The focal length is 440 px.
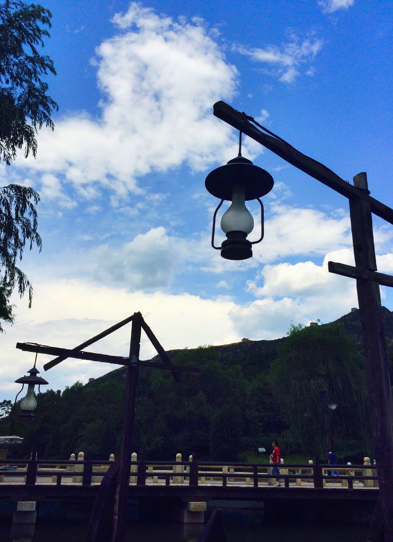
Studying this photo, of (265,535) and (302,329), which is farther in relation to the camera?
(302,329)

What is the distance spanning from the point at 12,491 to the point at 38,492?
85cm

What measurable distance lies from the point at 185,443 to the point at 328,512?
2696cm

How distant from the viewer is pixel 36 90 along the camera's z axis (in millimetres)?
16297

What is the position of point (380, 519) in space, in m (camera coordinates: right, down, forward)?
(1.56, 2.11, 3.77)

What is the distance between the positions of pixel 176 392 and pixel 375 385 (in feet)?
154

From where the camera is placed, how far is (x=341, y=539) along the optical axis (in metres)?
15.4

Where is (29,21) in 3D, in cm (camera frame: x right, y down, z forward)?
(-615, -917, 1633)

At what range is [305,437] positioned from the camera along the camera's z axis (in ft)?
107

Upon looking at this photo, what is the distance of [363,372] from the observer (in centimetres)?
3553

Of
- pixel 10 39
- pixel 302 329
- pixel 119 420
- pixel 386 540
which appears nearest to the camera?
pixel 386 540

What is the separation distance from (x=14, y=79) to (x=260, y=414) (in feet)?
147

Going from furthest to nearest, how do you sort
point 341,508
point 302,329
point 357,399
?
point 302,329
point 357,399
point 341,508

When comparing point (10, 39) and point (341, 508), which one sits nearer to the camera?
point (10, 39)

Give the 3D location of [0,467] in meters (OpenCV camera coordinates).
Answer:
(-9.64, 9.66, 21.84)

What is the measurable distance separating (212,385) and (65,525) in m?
32.3

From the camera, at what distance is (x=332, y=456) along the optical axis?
2119 cm

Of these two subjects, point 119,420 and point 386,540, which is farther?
point 119,420

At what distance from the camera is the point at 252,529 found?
687 inches

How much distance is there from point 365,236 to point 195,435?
43.0 meters

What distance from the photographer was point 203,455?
1732 inches

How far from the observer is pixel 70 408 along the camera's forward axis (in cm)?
5997

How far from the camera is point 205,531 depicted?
5.12m
